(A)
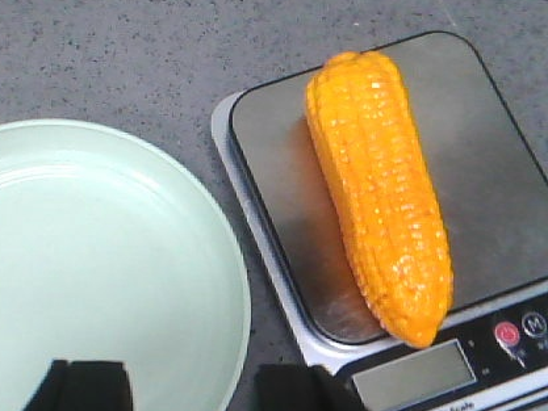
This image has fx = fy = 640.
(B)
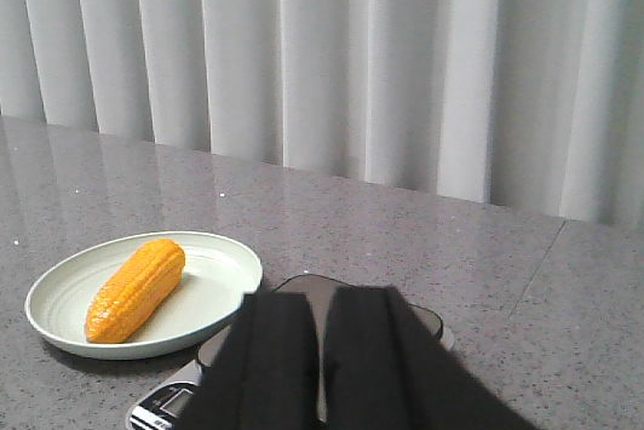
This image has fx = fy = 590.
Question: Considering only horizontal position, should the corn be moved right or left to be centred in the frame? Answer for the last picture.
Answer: right

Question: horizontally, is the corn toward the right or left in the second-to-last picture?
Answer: right

